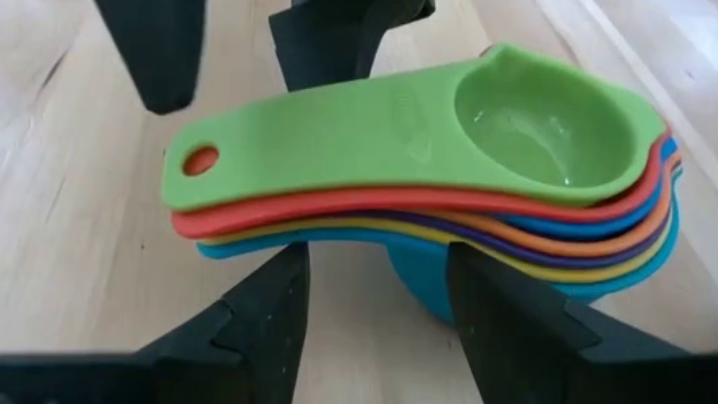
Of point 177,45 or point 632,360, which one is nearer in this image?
point 632,360

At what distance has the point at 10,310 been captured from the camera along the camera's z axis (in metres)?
0.143

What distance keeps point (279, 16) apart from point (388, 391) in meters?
0.146

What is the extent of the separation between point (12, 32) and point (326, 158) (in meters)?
0.228

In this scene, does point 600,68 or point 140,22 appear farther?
point 600,68

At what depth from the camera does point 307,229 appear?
0.344ft

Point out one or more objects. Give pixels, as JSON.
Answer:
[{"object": "bottom light-blue bowl", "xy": [415, 287]}]

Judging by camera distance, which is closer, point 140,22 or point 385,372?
point 140,22

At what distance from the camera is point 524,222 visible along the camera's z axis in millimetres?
104

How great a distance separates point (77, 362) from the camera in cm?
3.4

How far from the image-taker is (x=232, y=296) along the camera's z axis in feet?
0.245

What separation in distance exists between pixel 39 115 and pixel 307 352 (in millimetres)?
163

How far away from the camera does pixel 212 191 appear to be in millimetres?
101

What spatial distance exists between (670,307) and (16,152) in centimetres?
27.4

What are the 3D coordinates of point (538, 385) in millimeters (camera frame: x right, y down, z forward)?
(28, 28, 69)

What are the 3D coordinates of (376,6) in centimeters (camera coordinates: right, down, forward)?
(0.6, -7.2, 15.9)

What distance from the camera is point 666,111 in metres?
0.245

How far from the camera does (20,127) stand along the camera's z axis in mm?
187
